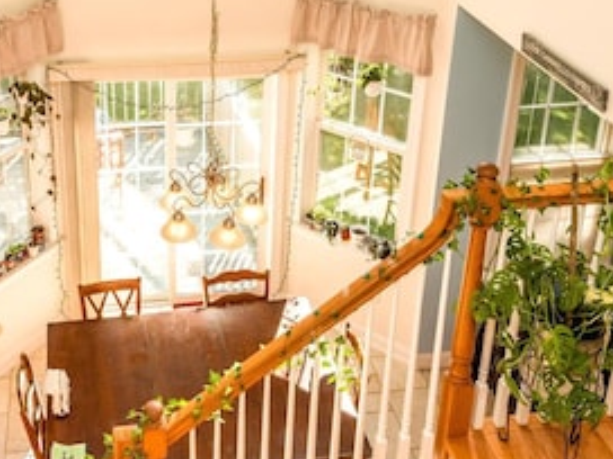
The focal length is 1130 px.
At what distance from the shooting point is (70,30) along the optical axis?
287 inches

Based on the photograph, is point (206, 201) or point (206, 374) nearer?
point (206, 374)

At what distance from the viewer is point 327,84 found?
7.92m

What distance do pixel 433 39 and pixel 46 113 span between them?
256cm

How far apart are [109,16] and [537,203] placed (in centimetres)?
437

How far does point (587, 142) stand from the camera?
7381mm

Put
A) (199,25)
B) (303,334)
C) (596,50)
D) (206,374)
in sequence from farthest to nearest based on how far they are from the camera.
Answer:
(199,25) > (206,374) > (596,50) > (303,334)

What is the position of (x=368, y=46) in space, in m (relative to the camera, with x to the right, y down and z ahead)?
(0.38, -1.15, 7.25)

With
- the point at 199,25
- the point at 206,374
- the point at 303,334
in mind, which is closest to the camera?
the point at 303,334

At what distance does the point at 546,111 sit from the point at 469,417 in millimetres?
3666

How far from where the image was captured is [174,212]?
6.42 meters

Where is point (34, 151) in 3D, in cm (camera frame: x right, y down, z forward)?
(-184, -53, 758)

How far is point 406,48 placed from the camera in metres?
7.13

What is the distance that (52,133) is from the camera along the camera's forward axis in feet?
24.9

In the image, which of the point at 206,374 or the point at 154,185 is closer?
the point at 206,374

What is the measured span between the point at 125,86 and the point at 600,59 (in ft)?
11.9

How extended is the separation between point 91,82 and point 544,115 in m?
2.94

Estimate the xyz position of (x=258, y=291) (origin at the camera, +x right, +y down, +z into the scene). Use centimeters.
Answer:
(-36, 45, 825)

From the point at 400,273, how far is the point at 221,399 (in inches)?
27.5

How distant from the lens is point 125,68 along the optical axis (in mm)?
7490

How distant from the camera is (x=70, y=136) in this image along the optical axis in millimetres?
7675

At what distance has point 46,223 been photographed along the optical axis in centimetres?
786

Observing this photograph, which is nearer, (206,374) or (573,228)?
(573,228)
